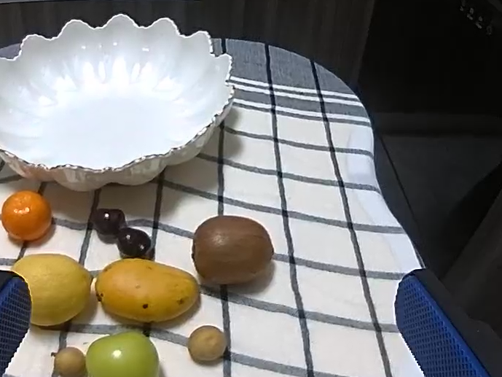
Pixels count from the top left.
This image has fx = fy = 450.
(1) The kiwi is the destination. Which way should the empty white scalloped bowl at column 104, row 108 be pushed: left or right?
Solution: right
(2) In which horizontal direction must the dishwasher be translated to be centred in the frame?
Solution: left
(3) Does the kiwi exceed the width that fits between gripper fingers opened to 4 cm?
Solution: yes
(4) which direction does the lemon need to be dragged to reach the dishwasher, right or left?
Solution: right
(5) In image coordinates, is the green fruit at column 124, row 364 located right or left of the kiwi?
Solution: left
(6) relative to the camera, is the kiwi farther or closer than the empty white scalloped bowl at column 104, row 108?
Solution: closer
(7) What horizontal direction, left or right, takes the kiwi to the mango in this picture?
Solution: left
